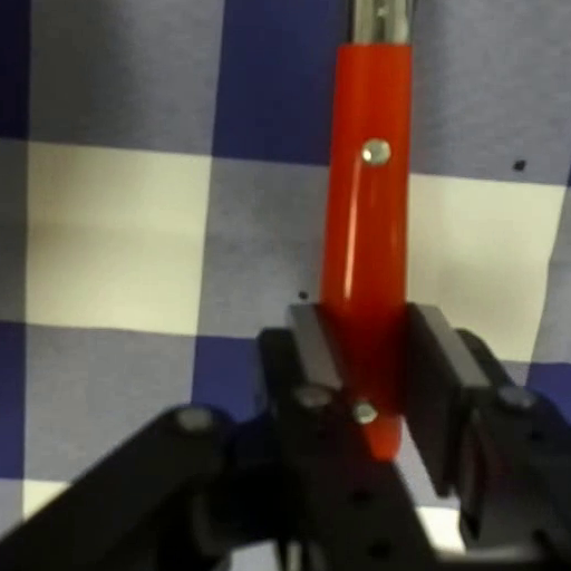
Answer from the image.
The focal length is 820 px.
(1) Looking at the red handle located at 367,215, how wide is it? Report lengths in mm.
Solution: It's about 16 millimetres across.
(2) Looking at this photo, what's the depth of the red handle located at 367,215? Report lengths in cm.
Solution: Roughly 15.6 centimetres from the viewpoint.
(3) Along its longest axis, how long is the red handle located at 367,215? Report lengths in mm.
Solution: I'd guess 69 millimetres.
